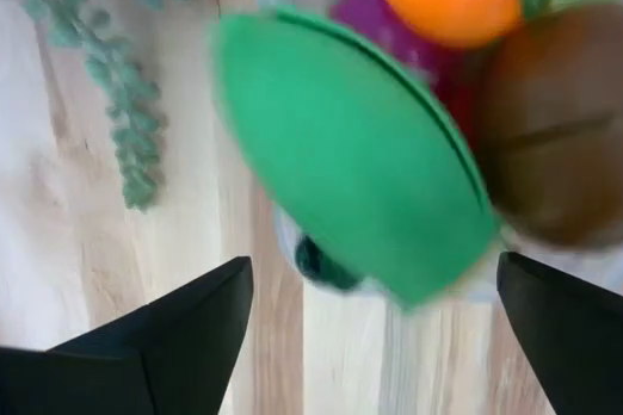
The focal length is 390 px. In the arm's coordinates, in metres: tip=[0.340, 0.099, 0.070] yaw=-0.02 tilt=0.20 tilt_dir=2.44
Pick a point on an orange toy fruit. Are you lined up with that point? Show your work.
Orange toy fruit: at (460, 16)
Spot straight below the gripper: (373, 271)
Offset right in the picture ≈ 0.020 m
Offset up in the picture ≈ 0.065 m
Picture right, in the arm's axes = (cos(yaw), sin(yaw)) = (cos(-0.02), sin(-0.02)) = (1.000, -0.020)
Picture up, in the arm's axes = (-sin(yaw), cos(yaw)) = (0.020, 1.000)
Move = offset right × picture right + offset up × picture up = 0.020 × (1.000, -0.020) + 0.065 × (0.020, 1.000) = (0.021, 0.065) m
Target = tip + move = (0.340, 0.099) + (0.021, 0.065) = (0.361, 0.164) m
Distance to move = √(0.021² + 0.065²) = 0.068 m
Lined up (within 0.02 m)? 0.068 ≥ 0.02, so no
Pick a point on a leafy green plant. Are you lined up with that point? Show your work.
Leafy green plant: at (78, 22)
Spot straight below the gripper: (373, 271)
Offset right in the picture ≈ -0.114 m
Offset up in the picture ≈ 0.079 m
Picture right, in the arm's axes = (cos(yaw), sin(yaw)) = (cos(-0.02), sin(-0.02)) = (1.000, -0.020)
Picture up, in the arm's axes = (-sin(yaw), cos(yaw)) = (0.020, 1.000)
Move = offset right × picture right + offset up × picture up = -0.114 × (1.000, -0.020) + 0.079 × (0.020, 1.000) = (-0.112, 0.081) m
Target = tip + move = (0.340, 0.099) + (-0.112, 0.081) = (0.228, 0.180) m
Distance to move = √((-0.112)² + 0.081²) = 0.138 m
Lined up (within 0.02 m)? 0.138 ≥ 0.02, so no
